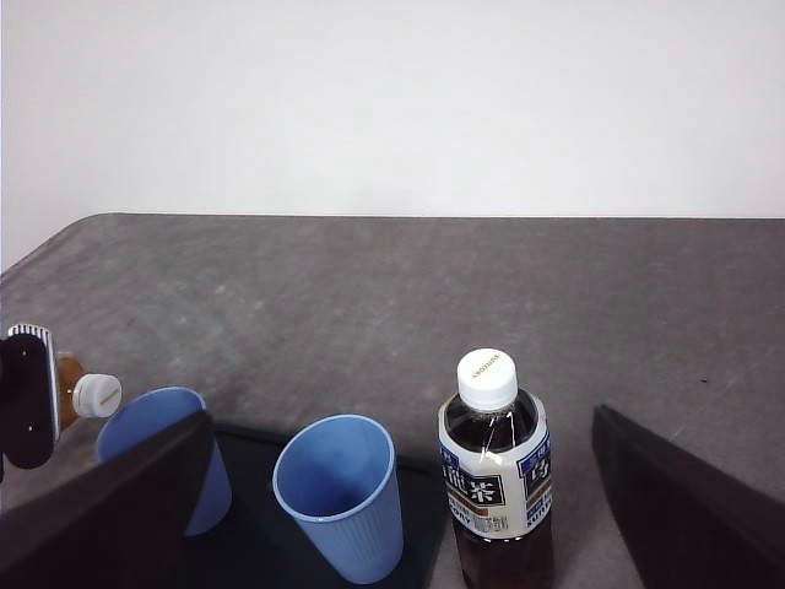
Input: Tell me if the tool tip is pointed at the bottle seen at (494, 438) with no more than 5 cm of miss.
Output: No
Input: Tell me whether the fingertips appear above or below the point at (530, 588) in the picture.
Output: Above
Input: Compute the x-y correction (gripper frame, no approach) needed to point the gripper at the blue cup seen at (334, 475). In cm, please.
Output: 5.2 cm to the left, 21.0 cm down
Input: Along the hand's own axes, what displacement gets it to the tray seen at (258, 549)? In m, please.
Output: 0.115 m to the left, 0.278 m down, 0.234 m forward
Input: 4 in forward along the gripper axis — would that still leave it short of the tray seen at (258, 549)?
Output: Yes
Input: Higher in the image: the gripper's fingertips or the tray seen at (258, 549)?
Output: The gripper's fingertips
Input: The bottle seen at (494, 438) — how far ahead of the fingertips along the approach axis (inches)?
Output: Around 5.4 in
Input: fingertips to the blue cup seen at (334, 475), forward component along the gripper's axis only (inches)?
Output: Around 9.4 in
